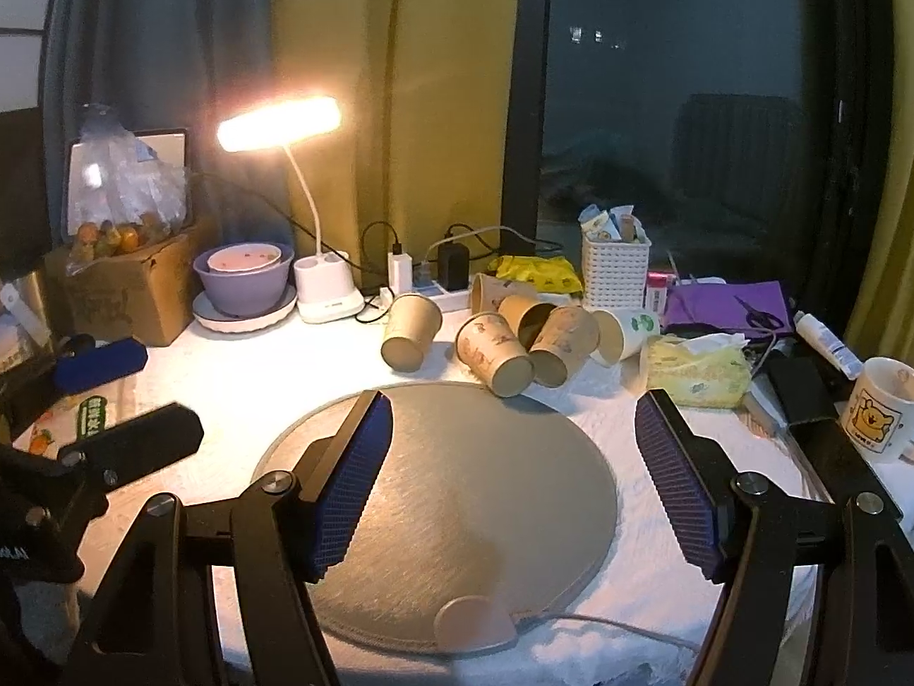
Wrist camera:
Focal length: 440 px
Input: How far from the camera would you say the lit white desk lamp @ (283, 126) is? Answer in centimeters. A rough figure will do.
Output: 44 cm
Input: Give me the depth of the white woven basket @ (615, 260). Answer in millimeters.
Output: 651 mm
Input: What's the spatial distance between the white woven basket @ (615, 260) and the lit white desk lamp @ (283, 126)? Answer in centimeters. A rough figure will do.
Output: 50 cm
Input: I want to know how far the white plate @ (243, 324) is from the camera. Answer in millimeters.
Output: 527 mm
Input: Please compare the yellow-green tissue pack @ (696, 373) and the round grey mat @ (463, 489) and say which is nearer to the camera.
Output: the round grey mat
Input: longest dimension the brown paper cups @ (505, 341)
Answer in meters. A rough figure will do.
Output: 0.10 m
